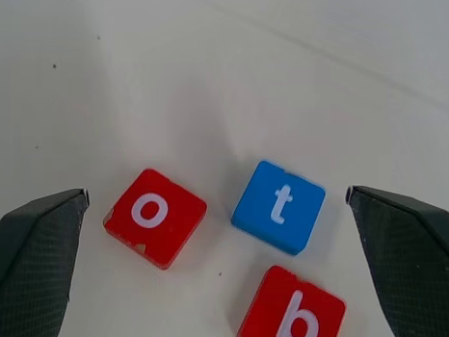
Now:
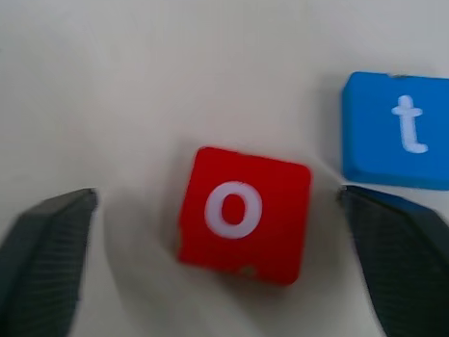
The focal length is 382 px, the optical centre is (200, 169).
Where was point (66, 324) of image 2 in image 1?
on the gripper
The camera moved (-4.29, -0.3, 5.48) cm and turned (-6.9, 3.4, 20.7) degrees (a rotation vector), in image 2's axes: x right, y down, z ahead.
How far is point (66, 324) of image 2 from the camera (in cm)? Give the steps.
Same point in image 1: it moves with the camera, so can't triangulate
Depth by eye: about 7.8 cm
